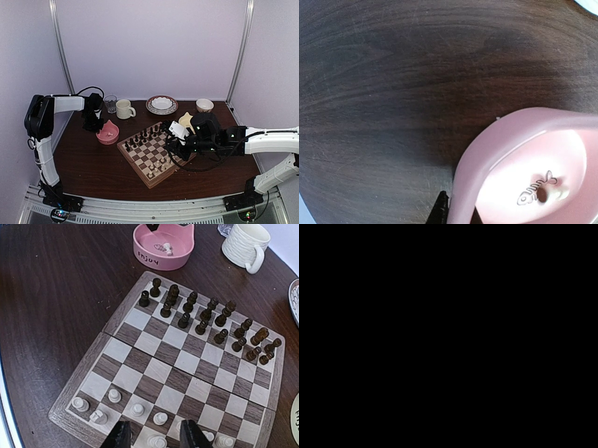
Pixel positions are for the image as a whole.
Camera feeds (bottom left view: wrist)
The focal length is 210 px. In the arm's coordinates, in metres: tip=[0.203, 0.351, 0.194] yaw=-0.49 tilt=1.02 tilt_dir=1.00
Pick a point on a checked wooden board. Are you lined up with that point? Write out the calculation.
Checked wooden board: at (197, 360)
Where the gripper would land, going straight down: (138, 438)
Error right in the image ≈ 0.081 m
Error up in the image ≈ 0.105 m
Image right, in the arm's axes = (cos(yaw), sin(yaw)) = (cos(-0.49), sin(-0.49)) = (0.882, -0.471)
Image up, in the arm's axes = (-sin(yaw), cos(yaw)) = (0.471, 0.882)
Move = error right × image right + error up × image up = 0.081 × (0.882, -0.471) + 0.105 × (0.471, 0.882) = (0.121, 0.054) m
Target = tip + move = (0.203, 0.351) + (0.121, 0.054) = (0.324, 0.405) m
Length of the move = √(0.121² + 0.054²) = 0.133 m
Lined up (within 0.02 m)? 0.133 ≥ 0.02, so no
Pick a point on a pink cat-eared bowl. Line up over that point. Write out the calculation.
Pink cat-eared bowl: at (159, 264)
Where the gripper would land, going straight down: (138, 438)
Error right in the image ≈ 0.031 m
Error up in the image ≈ 0.305 m
Image right, in the arm's axes = (cos(yaw), sin(yaw)) = (cos(-0.49), sin(-0.49)) = (0.882, -0.471)
Image up, in the arm's axes = (-sin(yaw), cos(yaw)) = (0.471, 0.882)
Move = error right × image right + error up × image up = 0.031 × (0.882, -0.471) + 0.305 × (0.471, 0.882) = (0.171, 0.254) m
Target = tip + move = (0.203, 0.351) + (0.171, 0.254) = (0.374, 0.605) m
Length of the move = √(0.171² + 0.254²) = 0.306 m
Lined up to begin with (within 0.02 m)? 0.306 ≥ 0.02, so no
